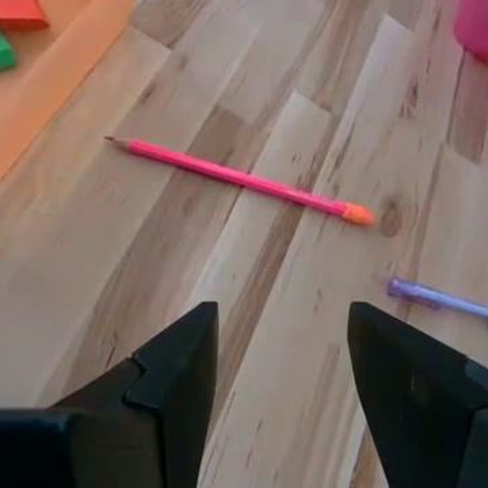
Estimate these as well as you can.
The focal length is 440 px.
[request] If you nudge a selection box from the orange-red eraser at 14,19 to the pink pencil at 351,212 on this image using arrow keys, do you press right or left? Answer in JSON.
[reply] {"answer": "right"}
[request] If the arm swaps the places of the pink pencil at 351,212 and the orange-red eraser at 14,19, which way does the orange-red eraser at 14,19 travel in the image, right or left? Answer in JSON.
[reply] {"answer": "right"}
